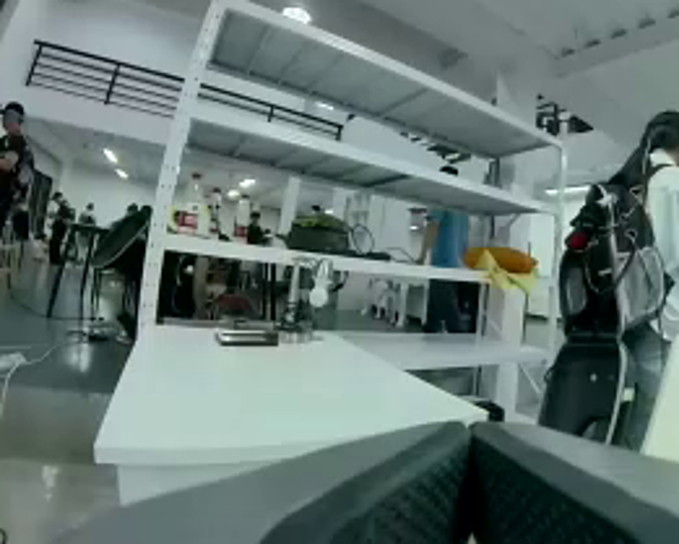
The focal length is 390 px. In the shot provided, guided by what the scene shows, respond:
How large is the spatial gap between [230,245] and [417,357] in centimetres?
86.2

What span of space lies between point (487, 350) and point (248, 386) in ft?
4.765

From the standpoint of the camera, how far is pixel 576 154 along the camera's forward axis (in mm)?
4272

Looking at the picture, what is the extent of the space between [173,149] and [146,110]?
6.106 meters

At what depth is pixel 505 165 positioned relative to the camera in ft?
7.729

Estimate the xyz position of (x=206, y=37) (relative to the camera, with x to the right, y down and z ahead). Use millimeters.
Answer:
(-462, -725, 1163)

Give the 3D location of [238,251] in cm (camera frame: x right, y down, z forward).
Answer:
(-31.6, -6.2, 126.6)

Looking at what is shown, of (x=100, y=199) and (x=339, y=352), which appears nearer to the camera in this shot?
(x=339, y=352)

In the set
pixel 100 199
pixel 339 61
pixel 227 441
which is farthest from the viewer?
pixel 100 199

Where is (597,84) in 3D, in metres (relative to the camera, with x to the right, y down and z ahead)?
(2.221, -1.681, 2.719)

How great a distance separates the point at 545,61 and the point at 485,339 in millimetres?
2234

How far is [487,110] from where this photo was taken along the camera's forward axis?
164.7 centimetres

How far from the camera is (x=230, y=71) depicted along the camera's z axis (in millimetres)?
1735

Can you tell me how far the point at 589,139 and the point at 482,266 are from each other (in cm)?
379.0

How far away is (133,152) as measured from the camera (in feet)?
21.564

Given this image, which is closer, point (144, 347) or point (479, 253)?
point (144, 347)

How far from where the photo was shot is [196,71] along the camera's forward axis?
1166 millimetres

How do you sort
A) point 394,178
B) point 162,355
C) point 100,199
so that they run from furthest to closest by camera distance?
point 100,199 → point 394,178 → point 162,355

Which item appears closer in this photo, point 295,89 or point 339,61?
point 339,61

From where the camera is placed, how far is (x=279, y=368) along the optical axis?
0.889 meters

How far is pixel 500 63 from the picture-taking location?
7.952 ft

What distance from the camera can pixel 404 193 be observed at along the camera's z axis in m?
2.023

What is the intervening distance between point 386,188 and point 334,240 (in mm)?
472
